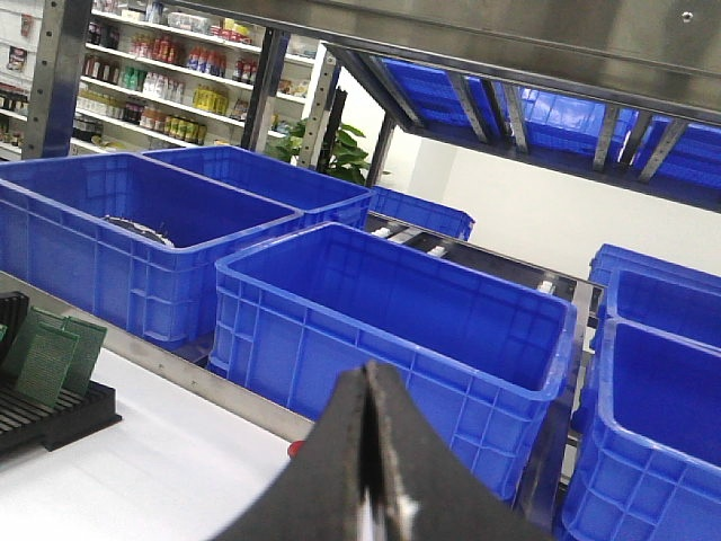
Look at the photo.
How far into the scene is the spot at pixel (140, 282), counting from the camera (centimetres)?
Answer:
74.3 centimetres
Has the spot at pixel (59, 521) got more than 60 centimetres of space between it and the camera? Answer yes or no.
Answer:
no
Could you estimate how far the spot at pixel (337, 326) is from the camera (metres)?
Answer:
0.630 metres
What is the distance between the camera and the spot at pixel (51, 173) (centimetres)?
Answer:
96.4 centimetres
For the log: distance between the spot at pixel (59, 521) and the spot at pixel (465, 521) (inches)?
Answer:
20.7 inches
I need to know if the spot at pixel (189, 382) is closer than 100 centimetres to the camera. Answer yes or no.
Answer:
yes
